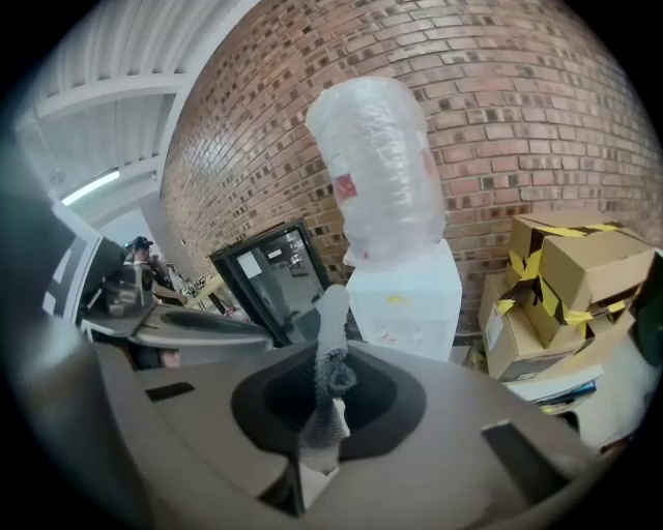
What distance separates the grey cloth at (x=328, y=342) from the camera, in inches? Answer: Its depth is about 3.6 inches.
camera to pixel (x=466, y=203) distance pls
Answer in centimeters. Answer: I'd say 44.8 centimeters.
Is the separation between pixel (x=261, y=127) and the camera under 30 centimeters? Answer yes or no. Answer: No
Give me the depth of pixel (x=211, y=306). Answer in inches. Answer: 84.9 inches.
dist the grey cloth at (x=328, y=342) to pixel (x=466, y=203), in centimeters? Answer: My estimate is 66.7 centimeters.
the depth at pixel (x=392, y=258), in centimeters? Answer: Approximately 38.2 centimeters.
